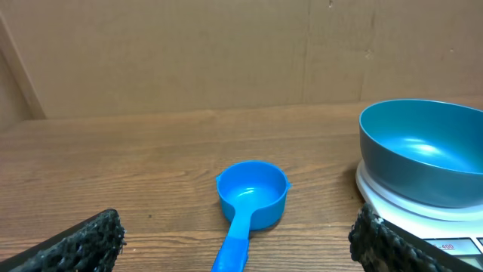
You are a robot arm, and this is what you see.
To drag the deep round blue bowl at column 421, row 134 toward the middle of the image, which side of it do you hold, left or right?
left
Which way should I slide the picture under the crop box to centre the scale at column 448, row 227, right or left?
left
